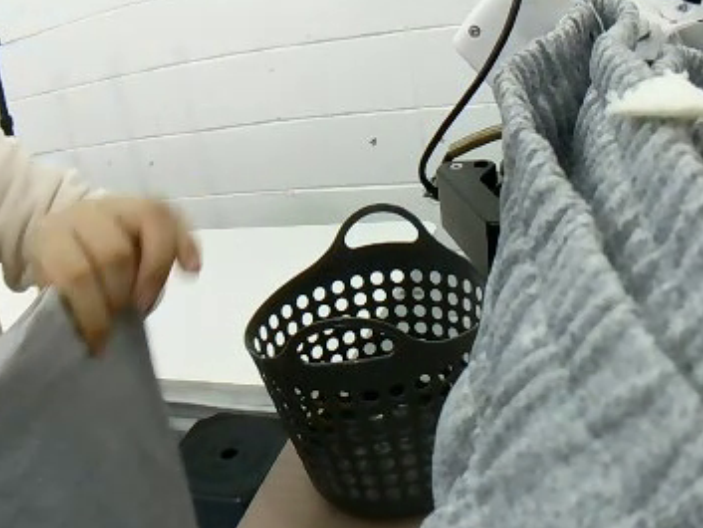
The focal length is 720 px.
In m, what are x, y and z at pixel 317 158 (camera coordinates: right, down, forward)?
(-0.090, -0.273, 1.851)

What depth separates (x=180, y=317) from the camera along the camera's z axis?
1179mm

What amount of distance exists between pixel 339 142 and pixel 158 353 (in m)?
0.900

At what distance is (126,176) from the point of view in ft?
6.807

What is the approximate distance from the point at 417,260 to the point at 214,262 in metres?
0.675

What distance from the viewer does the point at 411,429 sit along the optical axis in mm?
621

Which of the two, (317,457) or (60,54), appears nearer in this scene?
(317,457)

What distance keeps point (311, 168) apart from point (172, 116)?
439 mm

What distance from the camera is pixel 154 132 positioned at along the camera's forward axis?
1.986 meters

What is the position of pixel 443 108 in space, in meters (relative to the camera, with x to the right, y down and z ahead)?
(0.217, -0.377, 1.706)

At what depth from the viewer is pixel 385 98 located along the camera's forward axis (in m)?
1.740

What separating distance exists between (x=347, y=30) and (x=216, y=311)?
865 millimetres

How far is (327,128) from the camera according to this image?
1.812 metres

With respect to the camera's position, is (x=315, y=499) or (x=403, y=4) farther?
(x=403, y=4)

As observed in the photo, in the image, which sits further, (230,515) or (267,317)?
(230,515)

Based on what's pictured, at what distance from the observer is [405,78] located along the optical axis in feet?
5.603

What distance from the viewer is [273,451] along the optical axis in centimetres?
127.0
